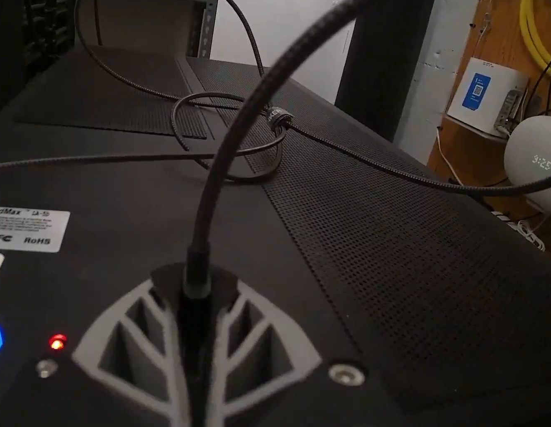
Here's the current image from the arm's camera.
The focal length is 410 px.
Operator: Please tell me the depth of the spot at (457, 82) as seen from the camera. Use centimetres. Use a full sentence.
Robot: Relative to the camera, the spot at (457, 82) sits at a depth of 139.9 cm.
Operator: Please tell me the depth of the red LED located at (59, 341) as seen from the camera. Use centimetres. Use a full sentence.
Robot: Relative to the camera, the red LED located at (59, 341) sits at a depth of 10.6 cm.
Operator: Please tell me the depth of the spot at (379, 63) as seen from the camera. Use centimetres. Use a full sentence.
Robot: Relative to the camera, the spot at (379, 63) sits at a depth of 157.9 cm.
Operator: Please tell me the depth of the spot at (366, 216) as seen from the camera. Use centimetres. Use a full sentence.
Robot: Relative to the camera, the spot at (366, 216) sits at a depth of 22.6 cm.
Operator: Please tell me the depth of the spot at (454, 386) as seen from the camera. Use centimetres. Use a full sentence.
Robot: Relative to the camera, the spot at (454, 386) sits at a depth of 13.1 cm.
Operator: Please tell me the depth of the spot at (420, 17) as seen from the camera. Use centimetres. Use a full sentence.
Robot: Relative to the camera, the spot at (420, 17) sits at a depth of 151.6 cm.
